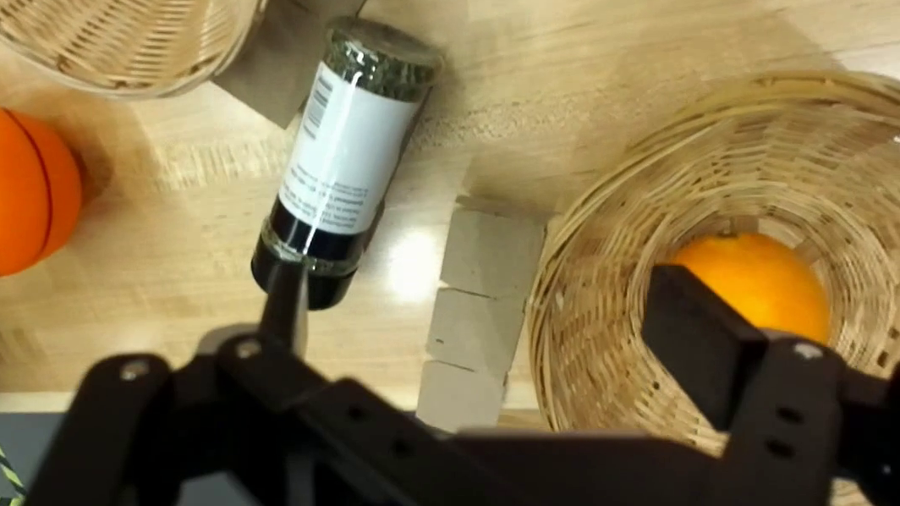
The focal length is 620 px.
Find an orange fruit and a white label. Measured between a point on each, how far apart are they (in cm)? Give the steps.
Orange fruit: pixel (752, 270), depth ≈ 24.3 cm
White label: pixel (353, 128), depth ≈ 24.2 cm
Difference across the image ≈ 16.6 cm
Depth difference = 24.3 - 24.2 = 0.1 cm
Straight-line distance = sqrt(difference across the image^2 + depth difference^2) = sqrt(16.6^2 + 0.1^2) = 16.6 cm
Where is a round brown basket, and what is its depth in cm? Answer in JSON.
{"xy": [774, 162], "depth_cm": 24.7}
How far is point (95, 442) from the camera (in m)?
0.09
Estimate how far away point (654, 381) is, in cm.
28.6
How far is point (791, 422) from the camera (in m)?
0.09
